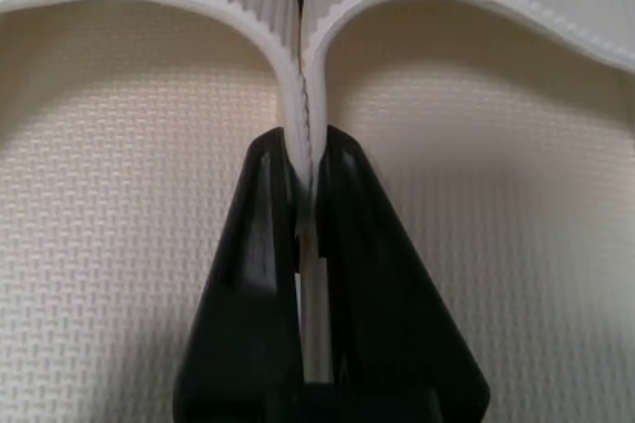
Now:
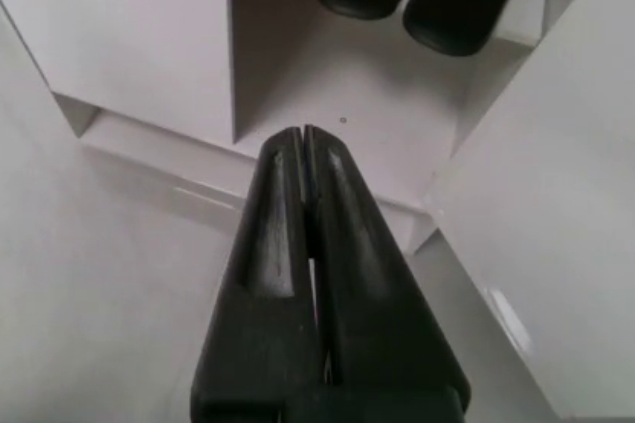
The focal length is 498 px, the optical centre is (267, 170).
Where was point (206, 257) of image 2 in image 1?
out of view
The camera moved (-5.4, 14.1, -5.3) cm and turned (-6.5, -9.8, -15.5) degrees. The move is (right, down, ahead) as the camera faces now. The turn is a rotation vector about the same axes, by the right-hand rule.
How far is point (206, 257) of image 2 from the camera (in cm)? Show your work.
In image 1: out of view, so can't triangulate
Depth by eye ≈ 68.6 cm
